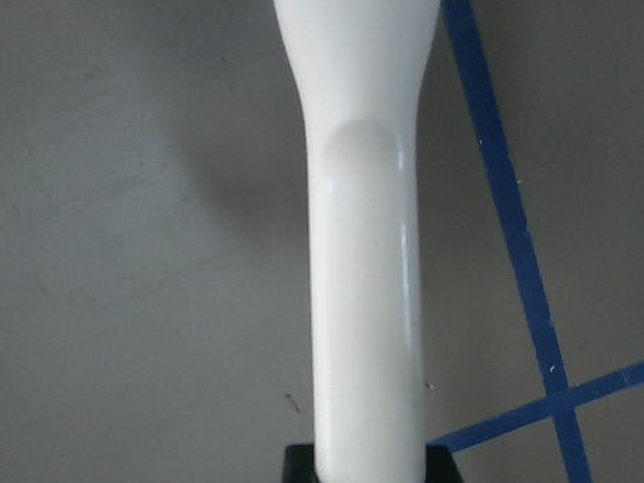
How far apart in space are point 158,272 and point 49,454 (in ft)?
0.289

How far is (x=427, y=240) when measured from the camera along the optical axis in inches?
9.52

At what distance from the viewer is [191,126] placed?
22.1cm

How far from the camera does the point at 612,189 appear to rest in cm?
24.3

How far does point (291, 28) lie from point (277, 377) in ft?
0.499

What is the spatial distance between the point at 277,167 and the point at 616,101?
0.124 metres

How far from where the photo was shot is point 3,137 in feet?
0.707

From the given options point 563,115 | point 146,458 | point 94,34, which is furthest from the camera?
point 146,458

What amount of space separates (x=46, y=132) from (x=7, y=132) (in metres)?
0.013

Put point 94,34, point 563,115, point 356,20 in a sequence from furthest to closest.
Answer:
point 563,115 > point 94,34 > point 356,20

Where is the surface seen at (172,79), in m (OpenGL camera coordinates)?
(-0.049, 0.054, -0.215)

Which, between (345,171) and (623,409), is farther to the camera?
(623,409)

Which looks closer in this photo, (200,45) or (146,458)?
(200,45)

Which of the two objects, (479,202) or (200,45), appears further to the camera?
(479,202)

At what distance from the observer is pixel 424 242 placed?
24.2 centimetres

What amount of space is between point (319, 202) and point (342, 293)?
0.064ft

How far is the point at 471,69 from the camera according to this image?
0.737 ft

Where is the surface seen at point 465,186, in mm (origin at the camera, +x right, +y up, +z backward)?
(53, 20, -237)

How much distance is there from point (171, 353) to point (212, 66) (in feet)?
0.351

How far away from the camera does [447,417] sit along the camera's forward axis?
0.871ft

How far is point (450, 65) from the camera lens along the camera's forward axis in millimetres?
223

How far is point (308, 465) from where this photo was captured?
5.66 inches

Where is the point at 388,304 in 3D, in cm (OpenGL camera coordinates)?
(1.3, -1.3, -13.1)
